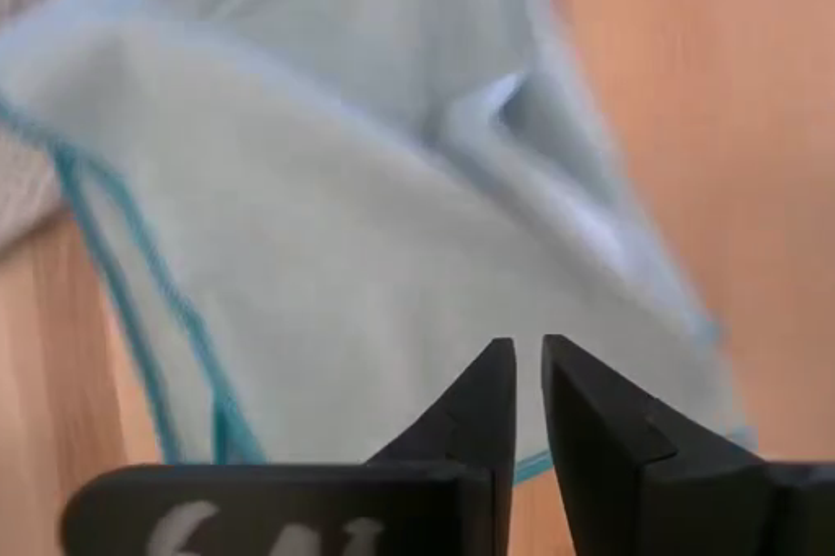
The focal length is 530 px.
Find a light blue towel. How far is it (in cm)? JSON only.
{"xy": [317, 129], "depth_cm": 17.2}
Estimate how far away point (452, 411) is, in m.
0.072
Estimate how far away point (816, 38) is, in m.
0.152
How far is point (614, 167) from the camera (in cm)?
16.4
